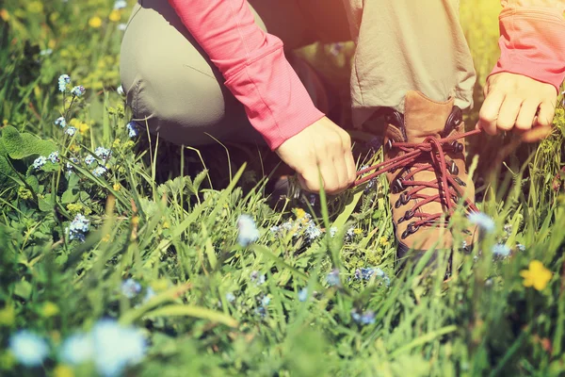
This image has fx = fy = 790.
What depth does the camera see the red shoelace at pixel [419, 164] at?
1027 mm.
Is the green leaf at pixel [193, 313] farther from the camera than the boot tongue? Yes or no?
No.
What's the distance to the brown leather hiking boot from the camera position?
1023 mm.
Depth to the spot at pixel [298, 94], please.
955 mm.
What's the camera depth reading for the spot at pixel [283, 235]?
972 mm.
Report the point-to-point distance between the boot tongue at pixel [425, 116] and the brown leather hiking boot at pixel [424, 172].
74 mm.
